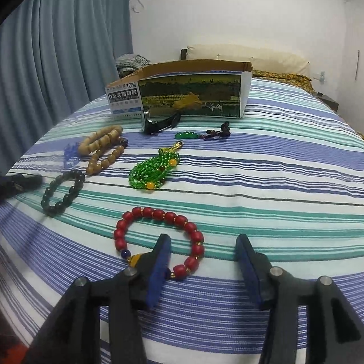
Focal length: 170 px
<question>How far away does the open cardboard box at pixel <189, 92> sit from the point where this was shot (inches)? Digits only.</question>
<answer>10.2</answer>
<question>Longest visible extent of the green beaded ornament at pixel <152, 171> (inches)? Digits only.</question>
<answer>2.5</answer>
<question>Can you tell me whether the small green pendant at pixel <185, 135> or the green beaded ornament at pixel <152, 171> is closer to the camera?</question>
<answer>green beaded ornament</answer>
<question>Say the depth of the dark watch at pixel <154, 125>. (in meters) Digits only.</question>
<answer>0.243</answer>
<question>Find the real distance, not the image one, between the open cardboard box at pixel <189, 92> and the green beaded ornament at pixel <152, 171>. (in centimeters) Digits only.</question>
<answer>17.5</answer>
